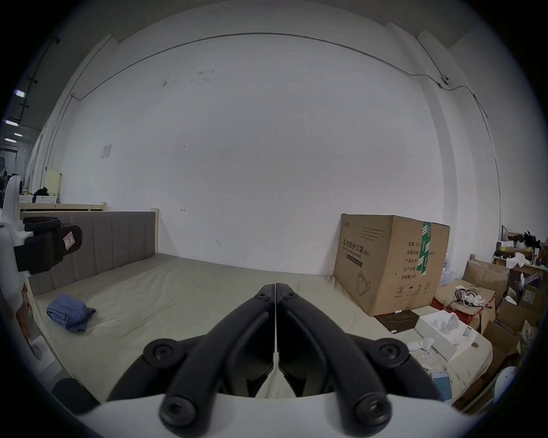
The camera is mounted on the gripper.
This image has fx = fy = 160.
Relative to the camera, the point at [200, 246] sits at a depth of 47.7 in.
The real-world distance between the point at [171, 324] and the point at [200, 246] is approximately 32.7 in.
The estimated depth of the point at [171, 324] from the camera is 16.9 in.
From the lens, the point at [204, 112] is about 46.1 in away.
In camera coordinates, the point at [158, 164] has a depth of 46.9 in.
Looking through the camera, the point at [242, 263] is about 47.7 in away.
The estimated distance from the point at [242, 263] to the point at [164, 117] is 63.4 in.
